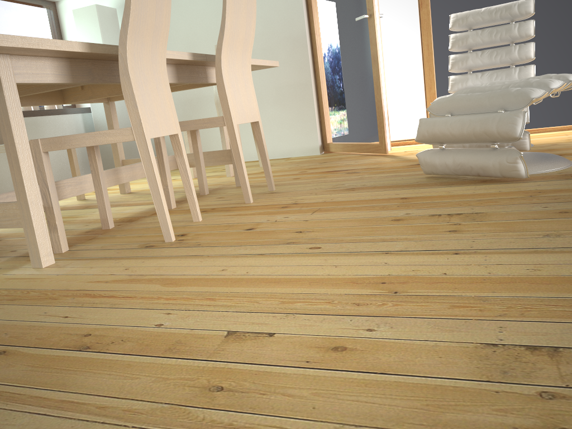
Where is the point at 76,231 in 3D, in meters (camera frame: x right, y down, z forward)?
(-0.97, 0.15, 2.29)

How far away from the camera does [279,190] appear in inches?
107

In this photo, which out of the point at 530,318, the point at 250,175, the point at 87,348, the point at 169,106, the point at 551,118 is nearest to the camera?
the point at 530,318

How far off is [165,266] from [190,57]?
1232 millimetres

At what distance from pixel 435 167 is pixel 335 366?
1777 mm

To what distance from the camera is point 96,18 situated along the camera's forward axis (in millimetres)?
4399

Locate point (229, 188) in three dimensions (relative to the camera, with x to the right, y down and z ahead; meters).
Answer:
(-0.35, -0.07, 3.04)

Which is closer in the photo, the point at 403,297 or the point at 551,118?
the point at 403,297

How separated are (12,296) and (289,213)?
1.07 metres

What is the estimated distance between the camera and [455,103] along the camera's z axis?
7.89 feet

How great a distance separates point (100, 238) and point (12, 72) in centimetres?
74

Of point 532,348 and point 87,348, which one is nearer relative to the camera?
point 532,348

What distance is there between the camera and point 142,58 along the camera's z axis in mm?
1849

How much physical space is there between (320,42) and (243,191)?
7.44 ft

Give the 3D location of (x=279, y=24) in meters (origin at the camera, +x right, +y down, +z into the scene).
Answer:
(-0.06, -1.52, 4.28)

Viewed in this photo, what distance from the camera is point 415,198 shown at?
6.81 ft

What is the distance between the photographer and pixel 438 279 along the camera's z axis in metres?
1.15

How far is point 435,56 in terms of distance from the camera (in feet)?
13.3

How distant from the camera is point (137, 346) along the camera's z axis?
100cm

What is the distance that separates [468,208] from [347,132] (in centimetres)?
241

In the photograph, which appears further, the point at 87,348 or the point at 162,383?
the point at 87,348

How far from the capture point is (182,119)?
4.80 meters

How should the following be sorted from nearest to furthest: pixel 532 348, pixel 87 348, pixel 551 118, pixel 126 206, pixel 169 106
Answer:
pixel 532 348 < pixel 87 348 < pixel 169 106 < pixel 126 206 < pixel 551 118
